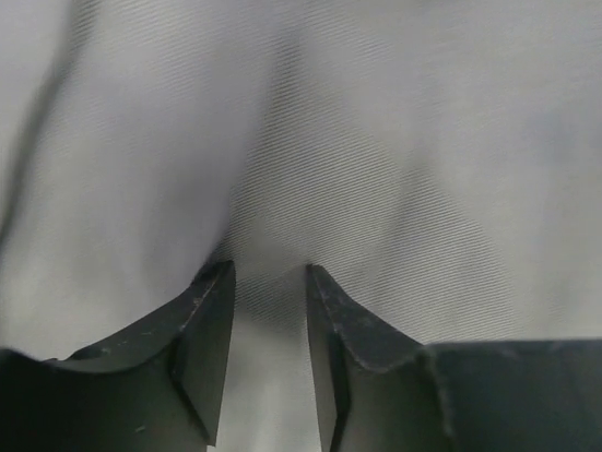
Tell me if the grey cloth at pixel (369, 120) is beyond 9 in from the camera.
no
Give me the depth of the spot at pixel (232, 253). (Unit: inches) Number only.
5.8
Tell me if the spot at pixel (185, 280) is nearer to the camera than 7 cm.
no
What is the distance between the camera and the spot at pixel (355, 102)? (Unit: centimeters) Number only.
13.2
